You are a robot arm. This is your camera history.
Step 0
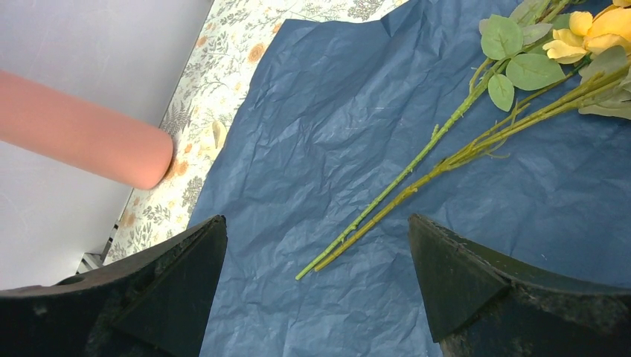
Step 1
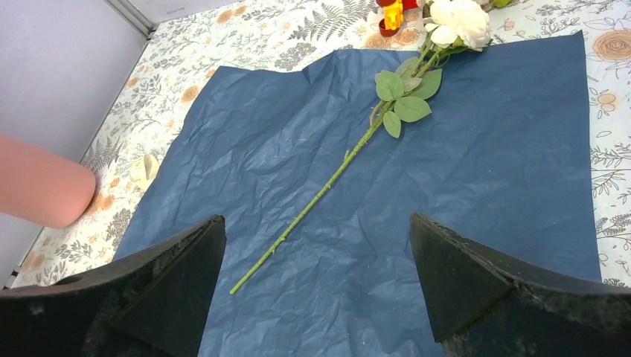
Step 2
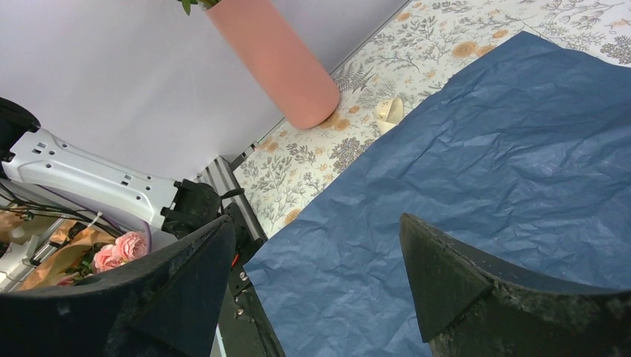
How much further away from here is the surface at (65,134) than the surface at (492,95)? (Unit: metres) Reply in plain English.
The gap is 0.213 m.
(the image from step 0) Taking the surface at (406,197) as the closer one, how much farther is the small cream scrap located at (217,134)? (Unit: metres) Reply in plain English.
Around 0.252 m deeper.
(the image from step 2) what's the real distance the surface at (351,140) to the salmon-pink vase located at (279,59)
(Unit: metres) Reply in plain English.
Close to 0.186 m.
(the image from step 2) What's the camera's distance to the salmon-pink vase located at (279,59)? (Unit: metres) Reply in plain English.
0.551 m or so.
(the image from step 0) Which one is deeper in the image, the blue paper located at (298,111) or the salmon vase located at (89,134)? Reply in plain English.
The salmon vase lies farther out.
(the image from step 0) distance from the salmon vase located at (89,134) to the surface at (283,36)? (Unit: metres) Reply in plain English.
About 0.342 m, straight-line.
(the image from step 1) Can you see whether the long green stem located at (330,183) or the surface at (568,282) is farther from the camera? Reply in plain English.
The long green stem located at (330,183) is more distant.
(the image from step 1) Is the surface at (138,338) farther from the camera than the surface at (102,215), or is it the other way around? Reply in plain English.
Farther: the surface at (102,215)
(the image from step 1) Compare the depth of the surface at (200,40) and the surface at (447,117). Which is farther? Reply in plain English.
The surface at (200,40) is further away.
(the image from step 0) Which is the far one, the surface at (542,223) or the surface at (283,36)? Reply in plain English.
Probably the surface at (283,36).
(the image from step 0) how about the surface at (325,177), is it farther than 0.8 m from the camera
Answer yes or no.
no
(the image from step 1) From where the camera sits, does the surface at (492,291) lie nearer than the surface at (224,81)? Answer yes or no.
yes
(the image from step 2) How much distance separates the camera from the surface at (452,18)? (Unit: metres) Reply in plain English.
The camera is 0.604 m from the surface at (452,18).
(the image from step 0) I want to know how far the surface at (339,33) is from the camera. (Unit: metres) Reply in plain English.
Approximately 0.433 m.
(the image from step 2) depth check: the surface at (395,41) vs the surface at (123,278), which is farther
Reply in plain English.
The surface at (395,41) is further away.
